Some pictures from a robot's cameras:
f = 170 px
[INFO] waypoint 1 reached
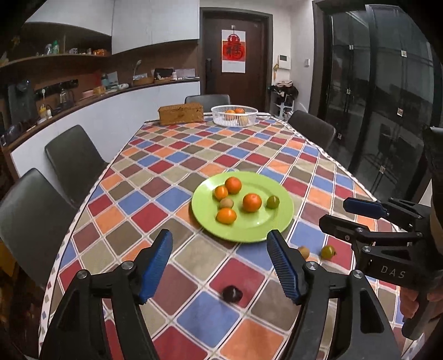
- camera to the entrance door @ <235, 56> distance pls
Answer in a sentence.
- The depth of the entrance door @ <235, 56> is 1824 mm.
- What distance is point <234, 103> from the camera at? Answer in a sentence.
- The depth of point <234, 103> is 2269 mm.
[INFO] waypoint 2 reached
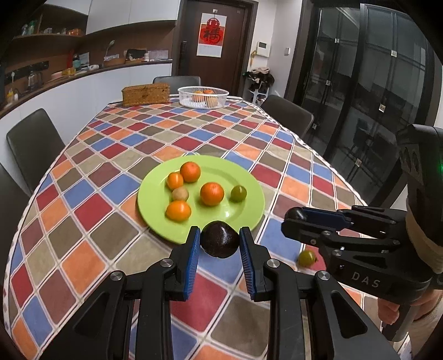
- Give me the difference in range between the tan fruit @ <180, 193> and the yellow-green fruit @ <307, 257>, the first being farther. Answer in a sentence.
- Compared with the yellow-green fruit @ <307, 257>, the tan fruit @ <180, 193> is farther from the lens by 59 mm.
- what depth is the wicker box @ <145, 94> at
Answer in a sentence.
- From where the picture was taken, the wicker box @ <145, 94> is about 714 mm away.
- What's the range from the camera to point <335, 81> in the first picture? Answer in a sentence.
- Seen from the camera, point <335, 81> in the first picture lies at a depth of 1238 mm.
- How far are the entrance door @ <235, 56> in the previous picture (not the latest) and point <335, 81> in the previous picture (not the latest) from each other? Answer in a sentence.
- The distance separating the entrance door @ <235, 56> in the previous picture (not the latest) and point <335, 81> in the previous picture (not the latest) is roughly 1363 mm.
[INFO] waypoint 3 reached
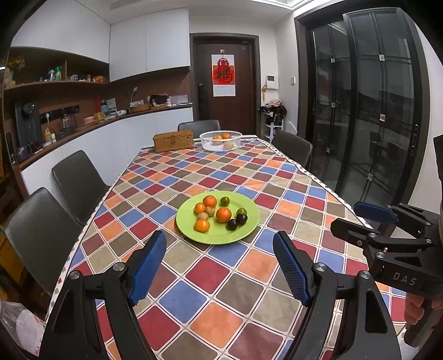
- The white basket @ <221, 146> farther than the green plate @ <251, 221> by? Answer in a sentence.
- Seen from the camera, the white basket @ <221, 146> lies further off than the green plate @ <251, 221> by about 513 mm.
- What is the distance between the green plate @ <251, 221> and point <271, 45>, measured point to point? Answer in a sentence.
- Measured point to point, the green plate @ <251, 221> and point <271, 45> are 2658 mm apart.
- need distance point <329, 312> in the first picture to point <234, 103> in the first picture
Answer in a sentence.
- Measured point to point, point <329, 312> in the first picture and point <234, 103> in the first picture are 2547 mm apart.
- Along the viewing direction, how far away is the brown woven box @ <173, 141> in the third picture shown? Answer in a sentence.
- The camera is separated from the brown woven box @ <173, 141> in the third picture shown by 1013 mm.
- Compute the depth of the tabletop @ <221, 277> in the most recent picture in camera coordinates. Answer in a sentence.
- From where the picture was taken, the tabletop @ <221, 277> in the most recent picture is about 304 mm away.
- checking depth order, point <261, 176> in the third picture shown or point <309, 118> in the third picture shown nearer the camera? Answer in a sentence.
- Depth-wise, of point <261, 176> in the third picture shown and point <309, 118> in the third picture shown, the nearer is point <261, 176> in the third picture shown.
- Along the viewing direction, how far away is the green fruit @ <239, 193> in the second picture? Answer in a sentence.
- Along the camera's viewing axis, the green fruit @ <239, 193> in the second picture is 293 mm out.
